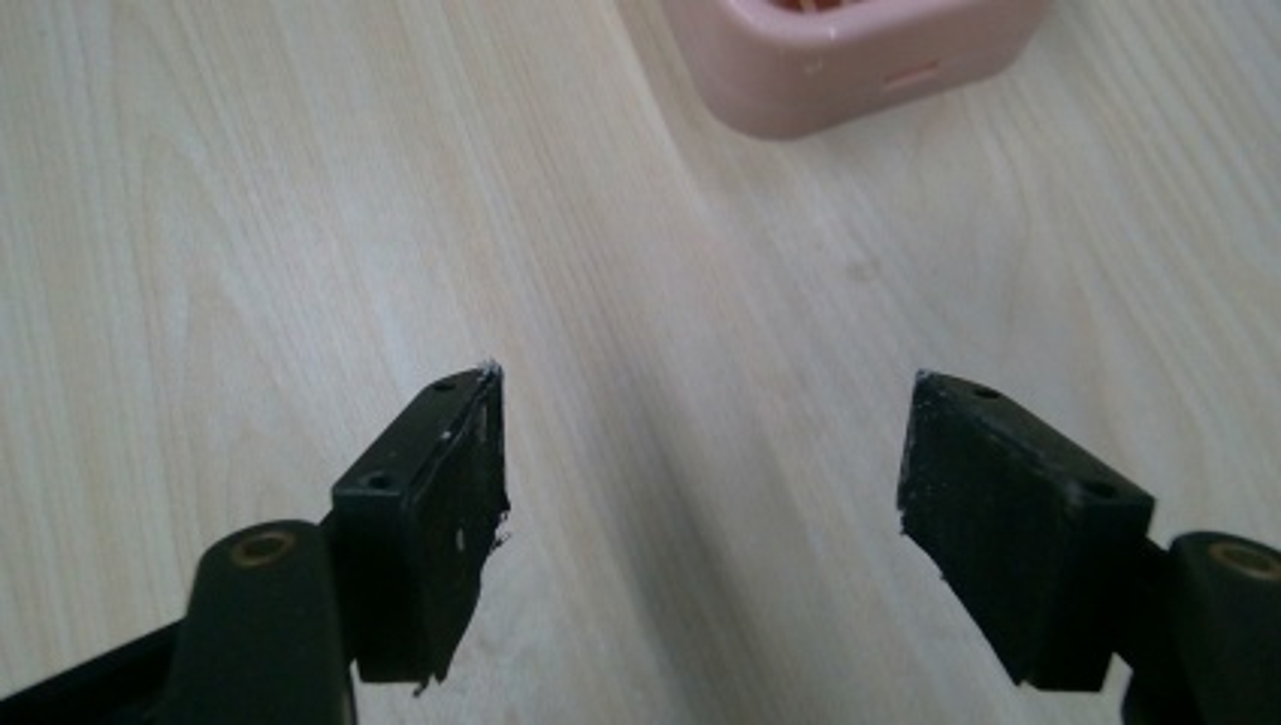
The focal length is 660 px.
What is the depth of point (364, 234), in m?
0.157
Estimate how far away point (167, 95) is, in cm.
16.6
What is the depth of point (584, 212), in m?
0.156
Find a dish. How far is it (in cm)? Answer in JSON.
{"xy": [853, 52], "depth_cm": 13.3}
